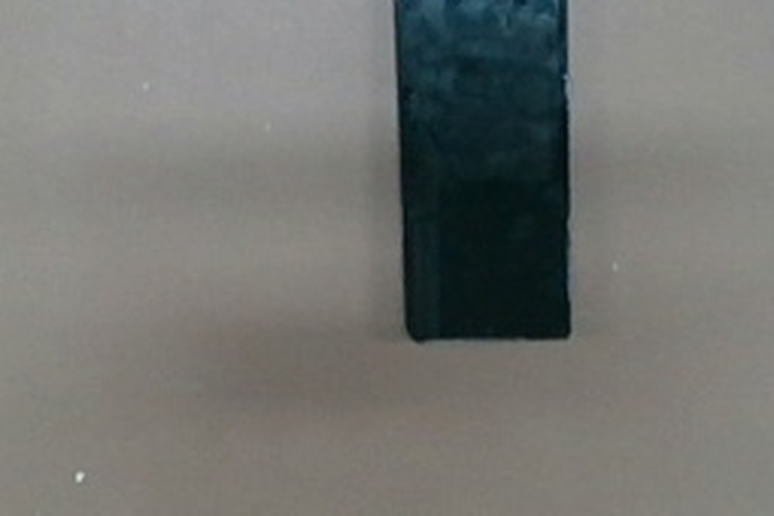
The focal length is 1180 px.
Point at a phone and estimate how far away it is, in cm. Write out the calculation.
Pixel: (481, 40)
Endpoints: (401, 159), (565, 156)
Size in the image = sqrt((565 - 401)**2 + (159 - 156)**2) = 164 px
Actual size ~ 6.9 cm
Distance = focal length * actual size / size in the image = 1180 * 6.9 / 164 = 49.6 cm
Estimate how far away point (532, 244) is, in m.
0.50
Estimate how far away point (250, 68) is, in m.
0.50
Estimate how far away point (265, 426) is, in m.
0.53
